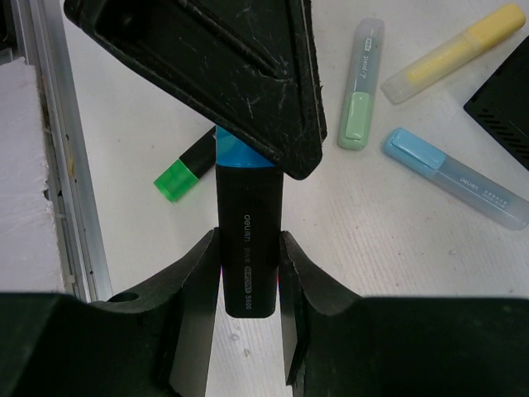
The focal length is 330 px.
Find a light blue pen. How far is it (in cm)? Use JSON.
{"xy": [498, 203], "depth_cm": 23.7}
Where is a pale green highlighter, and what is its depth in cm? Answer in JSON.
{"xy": [355, 124], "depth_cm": 26.3}
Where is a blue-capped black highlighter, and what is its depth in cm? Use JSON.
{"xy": [249, 179], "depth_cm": 12.4}
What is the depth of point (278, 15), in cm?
9.3
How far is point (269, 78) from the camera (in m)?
0.099
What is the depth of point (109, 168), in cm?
31.4
